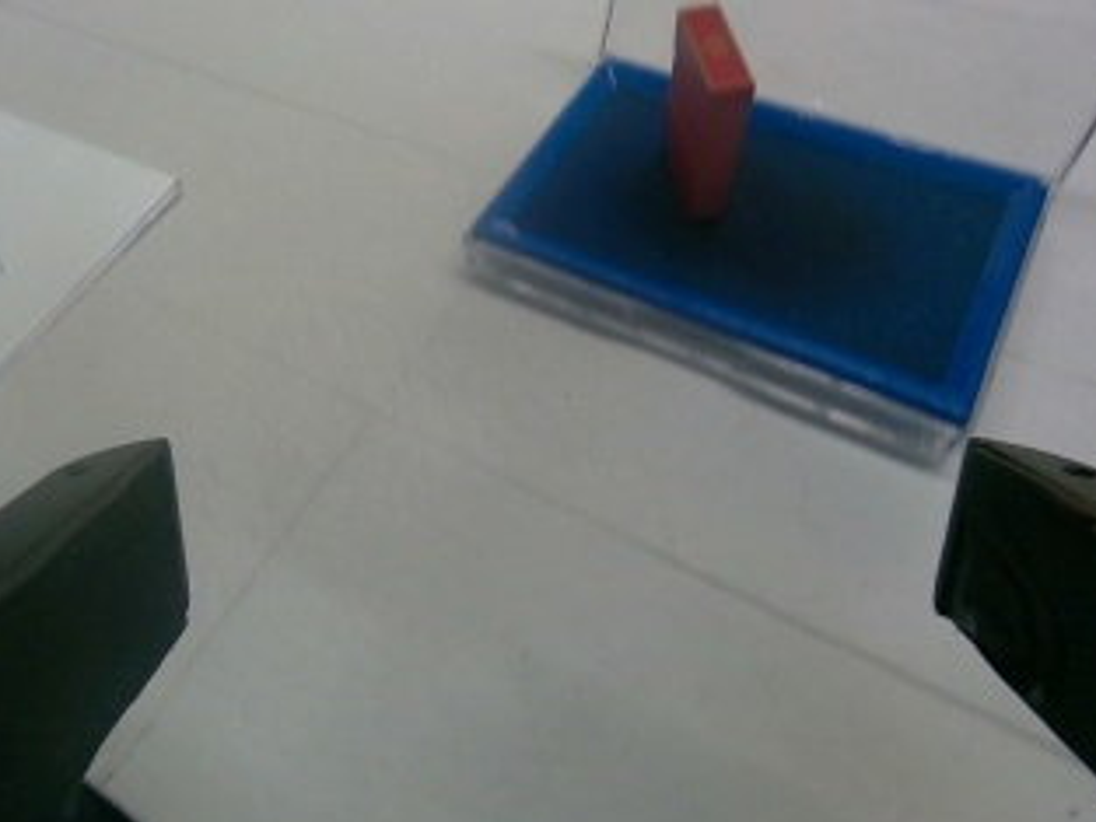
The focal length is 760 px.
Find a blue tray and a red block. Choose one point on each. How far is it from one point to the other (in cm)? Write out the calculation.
Blue tray: at (849, 274), depth ~ 19.6 cm
Red block: at (709, 106), depth ~ 17.7 cm
Gap in the image plane ~ 5.5 cm
Depth gap = 19.6 - 17.7 = 1.9 cm
Distance = sqrt(gap in the image plane**2 + depth gap**2) = sqrt(5.5**2 + 1.9**2) = 5.8 cm
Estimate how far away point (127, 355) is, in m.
0.225
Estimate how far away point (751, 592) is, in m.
0.173
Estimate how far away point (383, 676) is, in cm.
17.2
